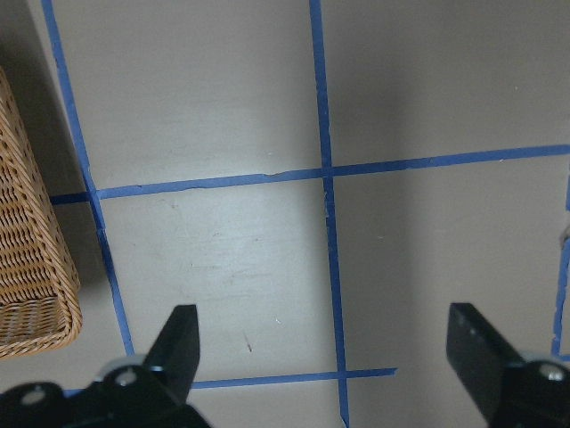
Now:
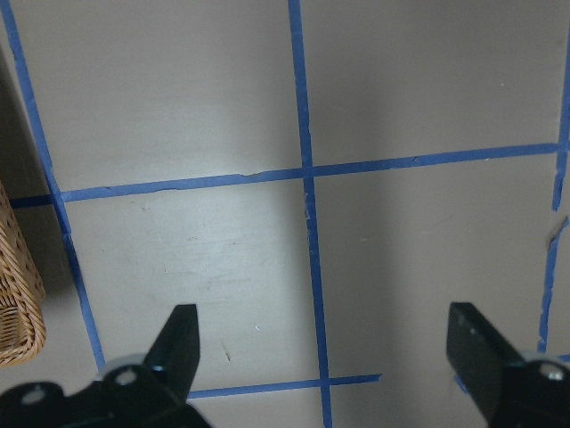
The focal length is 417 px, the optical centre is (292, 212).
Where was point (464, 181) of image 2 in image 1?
[478, 181]
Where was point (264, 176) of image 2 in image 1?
[285, 175]
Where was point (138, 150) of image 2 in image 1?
[168, 150]
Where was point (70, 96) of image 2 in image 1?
[107, 101]
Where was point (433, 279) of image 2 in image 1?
[448, 276]
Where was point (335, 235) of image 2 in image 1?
[353, 233]
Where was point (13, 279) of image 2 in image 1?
[54, 269]
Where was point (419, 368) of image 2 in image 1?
[434, 363]
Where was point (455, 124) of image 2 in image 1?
[470, 126]
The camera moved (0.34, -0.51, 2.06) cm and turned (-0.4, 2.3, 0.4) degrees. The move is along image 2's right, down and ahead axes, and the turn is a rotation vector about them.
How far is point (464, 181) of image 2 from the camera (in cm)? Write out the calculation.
Same point in image 1: (478, 181)
Lens distortion: small
Corrected for the turn = (478, 181) rotated by (0.4, -2.3, -0.4) degrees = (458, 177)
Disparity in x = 458 − 464 = -6 px, too small to triangulate
Estimated depth ≈ 39.5 cm
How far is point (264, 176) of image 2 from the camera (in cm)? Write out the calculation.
Same point in image 1: (285, 175)
Lens distortion: small
Corrected for the turn = (285, 175) rotated by (0.4, -2.3, -0.4) degrees = (268, 172)
Disparity in x = 268 − 264 = 4 px, too small to triangulate
Estimated depth ≈ 39.0 cm
